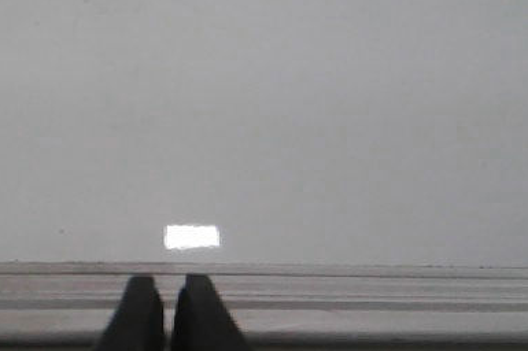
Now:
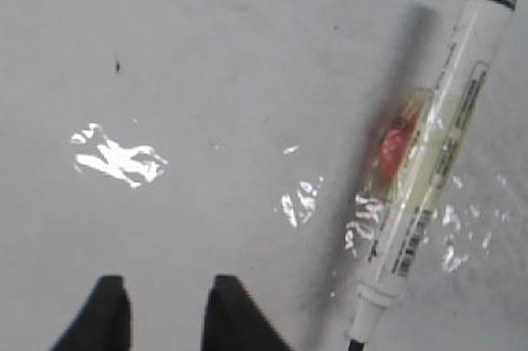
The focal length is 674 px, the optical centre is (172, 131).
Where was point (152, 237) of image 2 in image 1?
[461, 105]
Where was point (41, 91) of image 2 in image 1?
out of view
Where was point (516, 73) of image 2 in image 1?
out of view
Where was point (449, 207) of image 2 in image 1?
out of view
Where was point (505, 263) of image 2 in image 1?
out of view
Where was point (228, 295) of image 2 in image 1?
on the gripper
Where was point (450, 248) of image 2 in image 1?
out of view
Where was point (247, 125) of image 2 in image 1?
out of view
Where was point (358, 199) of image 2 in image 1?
out of view
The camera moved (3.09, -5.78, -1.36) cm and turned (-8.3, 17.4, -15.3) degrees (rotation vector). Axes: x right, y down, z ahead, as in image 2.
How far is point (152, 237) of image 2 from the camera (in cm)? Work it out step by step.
In image 1: (461, 105)
Lens distortion: small
Without the rotation = (461, 105) rotated by (8.3, -17.4, 15.3) degrees = (253, 59)
Disparity in y = 59 − 237 = -178 px
Pixels from centre = 59 − 131 = -72 px
Depth = (focal length × move down − pixels from centre × move ahead) / disparity = (674 × (-5.78) − (-72) × (-1.36)) / (-178) = (-3895.72 − 97.92) / (-178) = -3993.64 / (-178) = 22.4 cm
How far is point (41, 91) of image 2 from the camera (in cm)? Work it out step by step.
In image 1: out of view, so can't triangulate
Depth by eye ≈ 20.4 cm
